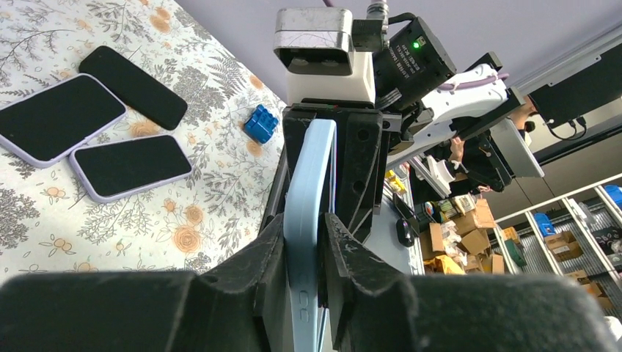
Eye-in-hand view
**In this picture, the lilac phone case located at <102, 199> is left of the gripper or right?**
left

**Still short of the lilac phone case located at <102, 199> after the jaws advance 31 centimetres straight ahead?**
no

